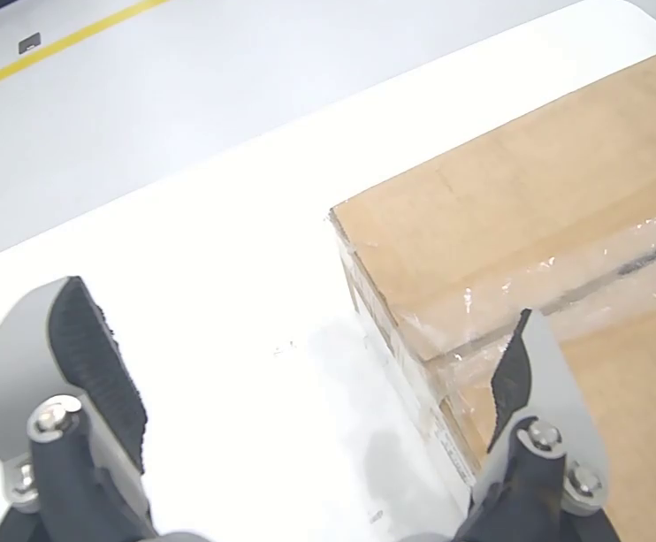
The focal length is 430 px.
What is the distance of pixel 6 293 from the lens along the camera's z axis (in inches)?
19.16

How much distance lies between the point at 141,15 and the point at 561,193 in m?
2.138

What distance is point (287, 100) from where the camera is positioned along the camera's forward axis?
1446 mm

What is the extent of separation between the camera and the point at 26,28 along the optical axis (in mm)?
1947

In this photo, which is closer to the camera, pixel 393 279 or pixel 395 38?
pixel 393 279

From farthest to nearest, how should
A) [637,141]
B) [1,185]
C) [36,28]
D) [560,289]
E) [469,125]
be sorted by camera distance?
[36,28] > [1,185] > [469,125] > [637,141] > [560,289]

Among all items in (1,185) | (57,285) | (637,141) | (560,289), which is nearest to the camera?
(57,285)

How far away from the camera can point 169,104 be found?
152.2 centimetres

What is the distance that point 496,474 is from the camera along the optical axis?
82 mm

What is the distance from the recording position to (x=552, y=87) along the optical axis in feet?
1.667

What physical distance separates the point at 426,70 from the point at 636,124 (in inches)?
13.04

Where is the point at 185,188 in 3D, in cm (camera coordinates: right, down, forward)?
(-17.8, -10.2, 52.1)

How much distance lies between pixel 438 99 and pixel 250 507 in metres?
0.492

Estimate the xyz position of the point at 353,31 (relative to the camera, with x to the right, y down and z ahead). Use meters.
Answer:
(0.091, -0.873, 1.568)

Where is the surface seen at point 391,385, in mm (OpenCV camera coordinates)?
(57, 103, 379)

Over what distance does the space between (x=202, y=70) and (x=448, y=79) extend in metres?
1.324

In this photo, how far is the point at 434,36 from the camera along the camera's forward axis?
149.2 cm

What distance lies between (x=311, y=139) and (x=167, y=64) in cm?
141.5

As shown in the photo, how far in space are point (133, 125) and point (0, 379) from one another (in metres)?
1.649

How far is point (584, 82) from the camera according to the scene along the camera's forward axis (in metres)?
0.504

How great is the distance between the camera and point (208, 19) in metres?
1.735

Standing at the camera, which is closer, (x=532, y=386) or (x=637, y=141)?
(x=532, y=386)

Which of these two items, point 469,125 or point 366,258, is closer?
point 366,258
